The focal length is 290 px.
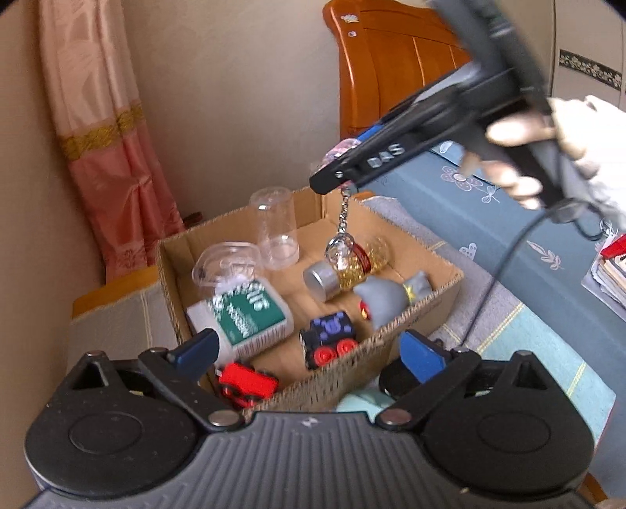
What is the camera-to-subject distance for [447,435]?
5.0 centimetres

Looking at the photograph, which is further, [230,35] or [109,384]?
[230,35]

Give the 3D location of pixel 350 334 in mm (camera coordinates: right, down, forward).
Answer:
(37, 65, 253)

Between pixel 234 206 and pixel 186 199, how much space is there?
205mm

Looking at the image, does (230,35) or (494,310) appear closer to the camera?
(494,310)

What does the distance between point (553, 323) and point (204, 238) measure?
2.360 ft

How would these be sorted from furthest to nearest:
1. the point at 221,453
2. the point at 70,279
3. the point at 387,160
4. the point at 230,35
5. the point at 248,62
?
the point at 248,62 > the point at 230,35 > the point at 70,279 > the point at 387,160 > the point at 221,453

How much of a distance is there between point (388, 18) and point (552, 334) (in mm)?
1168

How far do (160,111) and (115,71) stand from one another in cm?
38.6

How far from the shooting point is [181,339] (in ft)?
0.710

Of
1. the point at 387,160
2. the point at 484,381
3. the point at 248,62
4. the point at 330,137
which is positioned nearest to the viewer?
the point at 484,381

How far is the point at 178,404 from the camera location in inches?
2.56

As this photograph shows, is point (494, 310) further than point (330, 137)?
No

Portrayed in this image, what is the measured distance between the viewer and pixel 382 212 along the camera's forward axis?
47.9cm

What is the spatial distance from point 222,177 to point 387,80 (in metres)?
0.720

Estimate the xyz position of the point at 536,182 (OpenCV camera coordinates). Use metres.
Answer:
(0.140, -0.049, 0.134)

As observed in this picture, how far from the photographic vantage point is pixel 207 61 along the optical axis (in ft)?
2.464

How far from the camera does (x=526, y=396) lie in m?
0.055

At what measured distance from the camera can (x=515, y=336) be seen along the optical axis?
27.6 cm

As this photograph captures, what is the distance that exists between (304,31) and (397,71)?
38.1 centimetres

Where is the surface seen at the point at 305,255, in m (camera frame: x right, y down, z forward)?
(-0.004, -0.009, 0.386)

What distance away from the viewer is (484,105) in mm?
102

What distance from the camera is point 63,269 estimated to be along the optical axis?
1.373 ft
